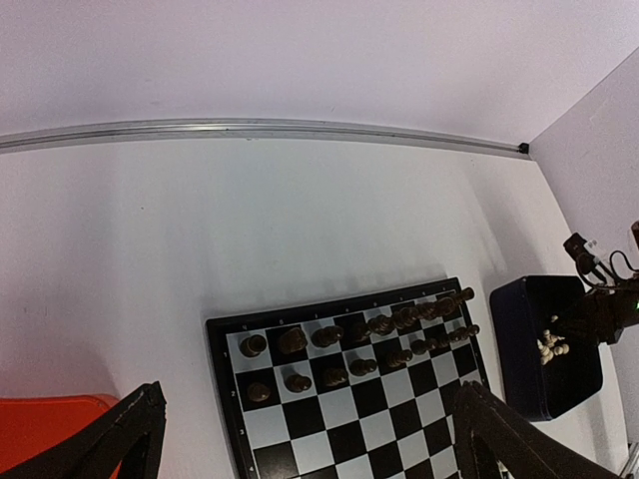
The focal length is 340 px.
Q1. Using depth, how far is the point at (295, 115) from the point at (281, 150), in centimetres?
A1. 7.5

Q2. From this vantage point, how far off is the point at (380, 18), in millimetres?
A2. 307

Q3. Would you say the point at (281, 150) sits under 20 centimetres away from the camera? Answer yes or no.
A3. No.

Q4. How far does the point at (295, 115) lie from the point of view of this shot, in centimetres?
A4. 42.7

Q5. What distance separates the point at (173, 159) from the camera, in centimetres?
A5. 32.9

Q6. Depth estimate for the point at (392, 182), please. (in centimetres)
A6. 42.3

